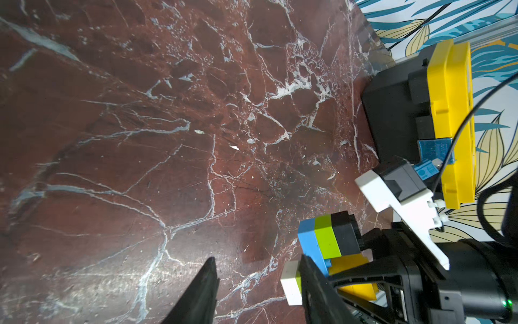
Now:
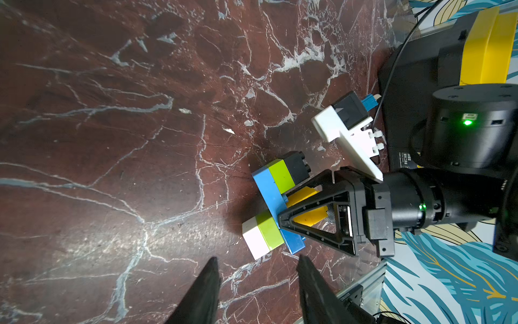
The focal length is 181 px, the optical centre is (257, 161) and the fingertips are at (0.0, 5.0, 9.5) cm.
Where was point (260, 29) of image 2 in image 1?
[257, 67]
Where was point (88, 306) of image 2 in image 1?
[115, 304]
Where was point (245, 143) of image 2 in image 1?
[248, 158]
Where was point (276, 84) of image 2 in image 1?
[272, 109]
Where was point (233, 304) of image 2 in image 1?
[243, 315]
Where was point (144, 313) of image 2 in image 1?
[162, 315]
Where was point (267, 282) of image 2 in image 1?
[275, 293]
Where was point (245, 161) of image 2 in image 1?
[249, 174]
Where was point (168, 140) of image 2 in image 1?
[186, 156]
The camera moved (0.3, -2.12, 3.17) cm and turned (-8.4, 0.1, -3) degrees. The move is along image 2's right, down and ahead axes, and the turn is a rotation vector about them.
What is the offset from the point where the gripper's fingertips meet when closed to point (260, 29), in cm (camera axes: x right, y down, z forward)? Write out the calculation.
In image 1: (257, 67)
Lens distortion: small
Corrected for the turn = (257, 67) rotated by (8.4, -0.1, 3) degrees = (263, 30)
Shift in x = 263 - 260 = 3 px, too small to triangulate
Estimated depth ~ 21.0 cm
Right of the camera ~ 0.4 cm
Down from the camera ~ -14.3 cm
Offset = (right, down, depth) - fingertips = (0.4, -14.3, 21.0) - (0.0, 5.0, 9.5) = (0.4, -19.3, 11.5) cm
Between the fingers? no
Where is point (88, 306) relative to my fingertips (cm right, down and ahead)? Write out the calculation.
In image 1: (115, 304)
Lens distortion: small
Corrected for the turn = (115, 304) rotated by (8.4, -0.1, 3) degrees = (122, 259)
Shift in y = 259 - 306 = -47 px
Pixels from centre = 259 - 161 = 98 px
Depth = (focal length * move down - pixels from centre * move ahead) / shift = (181 * (-2.12) - 98 * 3.17) / (-47) = (-383.72 - 310.66) / (-47) = -694.38 / (-47) = 14.8 cm
Right of the camera ~ -13.9 cm
Down from the camera ~ 11.2 cm
Offset = (right, down, depth) - fingertips = (-13.9, 11.2, 14.8) - (0.0, 5.0, 9.5) = (-13.9, 6.2, 5.3) cm
Between the fingers? no
